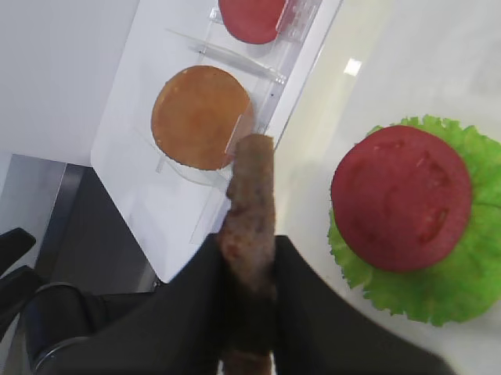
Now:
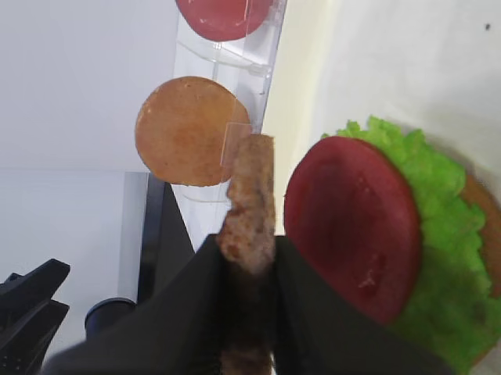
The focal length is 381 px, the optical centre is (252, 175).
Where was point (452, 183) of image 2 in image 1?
out of view
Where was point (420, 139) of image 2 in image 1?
[474, 132]
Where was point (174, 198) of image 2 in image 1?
[100, 193]
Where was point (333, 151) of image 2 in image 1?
[396, 135]
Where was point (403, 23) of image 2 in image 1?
[440, 56]
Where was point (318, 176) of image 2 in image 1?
[377, 156]
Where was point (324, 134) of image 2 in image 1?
[377, 127]
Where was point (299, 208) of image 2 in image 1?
[352, 180]
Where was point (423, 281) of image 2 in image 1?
[472, 226]
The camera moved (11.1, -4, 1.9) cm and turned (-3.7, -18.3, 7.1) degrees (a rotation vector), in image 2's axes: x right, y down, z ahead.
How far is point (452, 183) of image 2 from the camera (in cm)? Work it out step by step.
Same point in image 1: out of view, so can't triangulate
Estimated depth ~ 12.5 cm
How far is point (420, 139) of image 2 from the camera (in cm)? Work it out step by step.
Same point in image 1: (474, 132)
Lens distortion: small
Without the rotation = (474, 132) rotated by (3.7, 18.3, -7.1) degrees = (676, 45)
Disparity in x = 676 - 420 = 256 px
Pixels from centre = 676 - 252 = 424 px
Depth = (focal length * move right - pixels from centre * move ahead) / disparity = (381 * 11.1 - 424 * 1.9) / 256 = (4229.1 - 805.6) / 256 = 3423.5 / 256 = 13.4 cm
